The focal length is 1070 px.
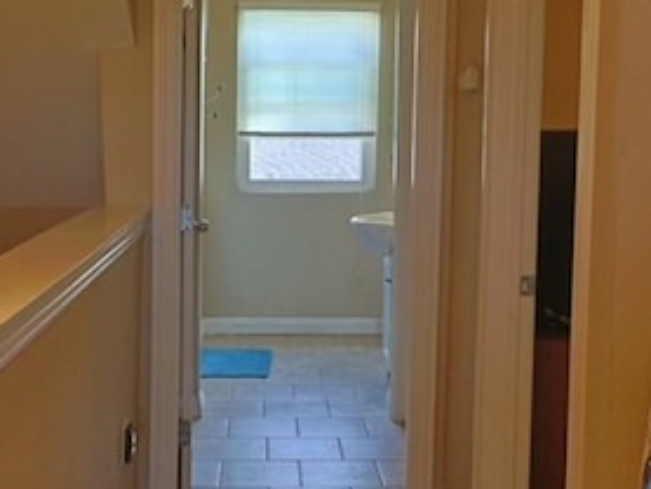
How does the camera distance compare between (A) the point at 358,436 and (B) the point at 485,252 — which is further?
(A) the point at 358,436

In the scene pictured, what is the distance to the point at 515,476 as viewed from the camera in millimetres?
2826

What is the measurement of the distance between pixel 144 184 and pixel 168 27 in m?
0.48

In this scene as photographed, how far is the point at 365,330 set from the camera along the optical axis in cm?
631

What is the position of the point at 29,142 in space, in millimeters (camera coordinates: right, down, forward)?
(-955, -330, 3424)

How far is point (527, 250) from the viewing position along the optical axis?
276 cm

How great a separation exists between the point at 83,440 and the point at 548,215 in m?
1.47

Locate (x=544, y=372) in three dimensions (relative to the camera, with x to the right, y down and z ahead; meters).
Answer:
(0.59, 0.35, 2.91)

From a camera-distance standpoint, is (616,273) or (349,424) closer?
(616,273)

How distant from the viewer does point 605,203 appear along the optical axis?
1.71 meters

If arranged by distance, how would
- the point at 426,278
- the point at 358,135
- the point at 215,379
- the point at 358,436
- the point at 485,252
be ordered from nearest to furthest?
1. the point at 485,252
2. the point at 426,278
3. the point at 358,436
4. the point at 215,379
5. the point at 358,135

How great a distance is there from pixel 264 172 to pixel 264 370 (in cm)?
129

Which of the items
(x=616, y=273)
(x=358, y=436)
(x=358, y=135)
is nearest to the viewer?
(x=616, y=273)

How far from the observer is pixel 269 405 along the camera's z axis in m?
4.78

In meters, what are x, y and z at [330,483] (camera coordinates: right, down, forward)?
(0.02, 0.83, 3.74)

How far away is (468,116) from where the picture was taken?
3075mm

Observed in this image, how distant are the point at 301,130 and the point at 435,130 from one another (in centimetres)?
289

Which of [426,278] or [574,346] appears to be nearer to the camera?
[574,346]

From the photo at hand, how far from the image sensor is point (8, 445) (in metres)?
1.61

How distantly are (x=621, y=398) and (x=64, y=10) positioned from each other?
1.96m

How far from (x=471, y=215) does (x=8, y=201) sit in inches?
65.7

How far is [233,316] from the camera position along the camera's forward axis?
6.25 metres

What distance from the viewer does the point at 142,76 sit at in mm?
3195
